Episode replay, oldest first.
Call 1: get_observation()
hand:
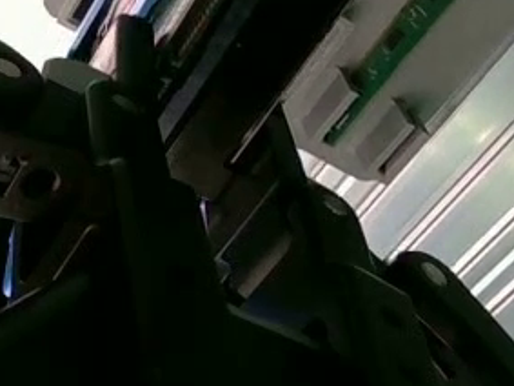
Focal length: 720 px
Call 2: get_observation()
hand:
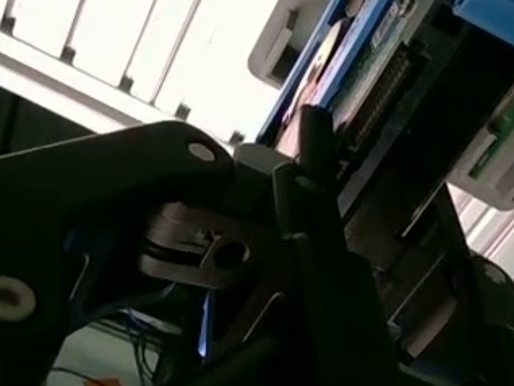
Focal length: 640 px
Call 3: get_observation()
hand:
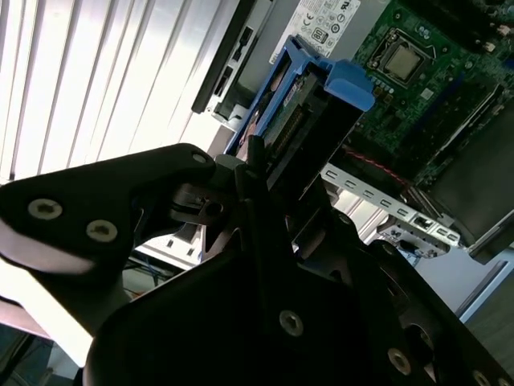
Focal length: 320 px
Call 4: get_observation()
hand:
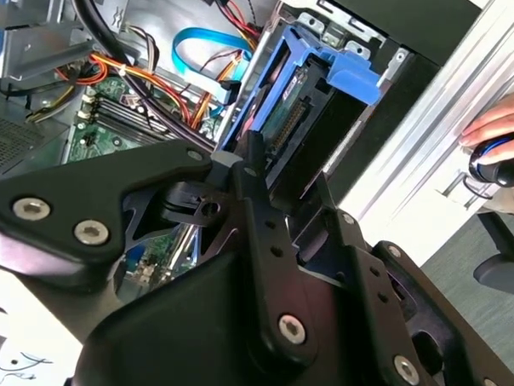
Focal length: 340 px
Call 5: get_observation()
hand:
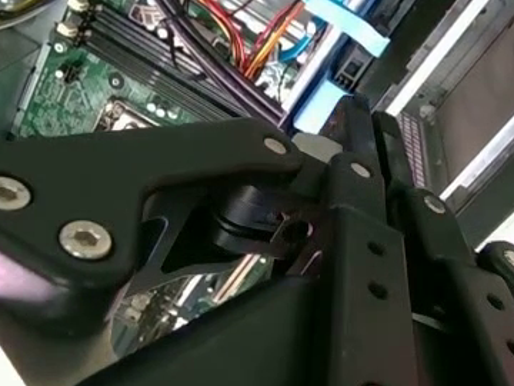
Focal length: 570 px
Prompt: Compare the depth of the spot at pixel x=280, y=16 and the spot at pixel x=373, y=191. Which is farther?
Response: The spot at pixel x=280, y=16

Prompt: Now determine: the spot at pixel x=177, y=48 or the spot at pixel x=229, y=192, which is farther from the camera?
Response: The spot at pixel x=177, y=48

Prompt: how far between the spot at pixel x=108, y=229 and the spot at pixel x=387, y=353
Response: 40mm

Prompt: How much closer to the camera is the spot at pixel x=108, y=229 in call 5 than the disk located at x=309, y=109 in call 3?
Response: 48mm

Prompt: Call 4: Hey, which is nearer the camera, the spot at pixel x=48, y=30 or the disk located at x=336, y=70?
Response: The disk located at x=336, y=70

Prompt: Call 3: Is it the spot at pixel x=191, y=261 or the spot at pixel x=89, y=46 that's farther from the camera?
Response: The spot at pixel x=191, y=261

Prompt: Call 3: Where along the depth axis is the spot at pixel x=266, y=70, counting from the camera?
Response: 271mm

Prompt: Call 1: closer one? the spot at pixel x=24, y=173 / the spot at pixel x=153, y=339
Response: The spot at pixel x=153, y=339

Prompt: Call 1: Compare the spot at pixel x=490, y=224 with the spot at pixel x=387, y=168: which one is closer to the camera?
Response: The spot at pixel x=387, y=168

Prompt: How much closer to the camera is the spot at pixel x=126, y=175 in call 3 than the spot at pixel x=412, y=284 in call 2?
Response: 46mm

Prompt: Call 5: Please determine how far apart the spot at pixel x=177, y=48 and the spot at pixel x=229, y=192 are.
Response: 287mm

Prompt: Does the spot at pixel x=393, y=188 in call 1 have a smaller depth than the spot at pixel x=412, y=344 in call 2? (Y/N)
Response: N

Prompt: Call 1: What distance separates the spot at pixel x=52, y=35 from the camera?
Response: 353mm

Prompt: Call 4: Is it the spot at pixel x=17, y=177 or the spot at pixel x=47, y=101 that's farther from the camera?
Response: The spot at pixel x=47, y=101

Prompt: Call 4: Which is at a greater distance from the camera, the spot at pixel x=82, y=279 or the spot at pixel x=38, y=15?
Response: The spot at pixel x=38, y=15

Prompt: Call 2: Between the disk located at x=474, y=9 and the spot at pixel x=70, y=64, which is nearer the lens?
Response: The disk located at x=474, y=9

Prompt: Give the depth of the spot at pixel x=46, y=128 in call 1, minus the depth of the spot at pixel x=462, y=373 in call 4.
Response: 24mm

